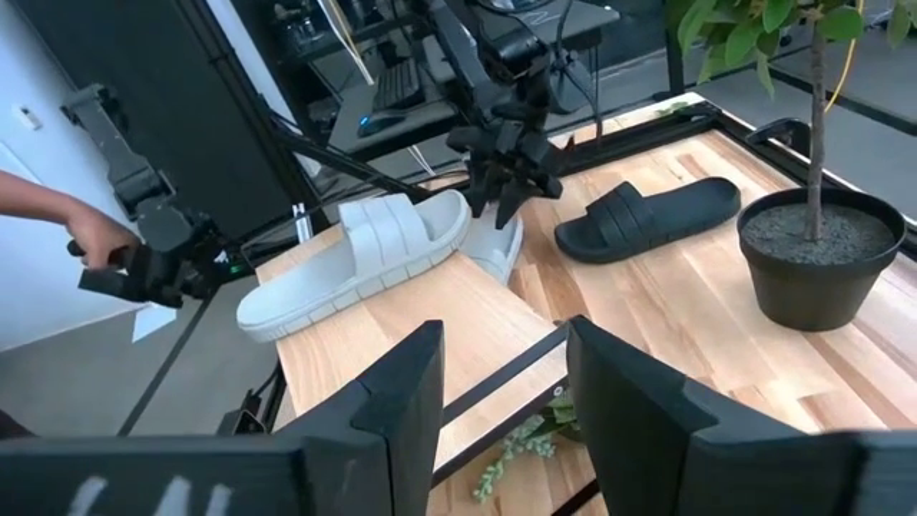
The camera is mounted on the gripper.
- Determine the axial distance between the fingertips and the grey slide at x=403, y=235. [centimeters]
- 33.4 cm in the pointing direction.
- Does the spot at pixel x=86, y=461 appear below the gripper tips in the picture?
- Yes.
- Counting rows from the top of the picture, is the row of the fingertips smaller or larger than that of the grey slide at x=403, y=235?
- The row number is larger for the fingertips.
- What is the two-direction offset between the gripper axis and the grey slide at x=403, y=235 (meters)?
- Shift 0.073 m to the left and 0.082 m down.
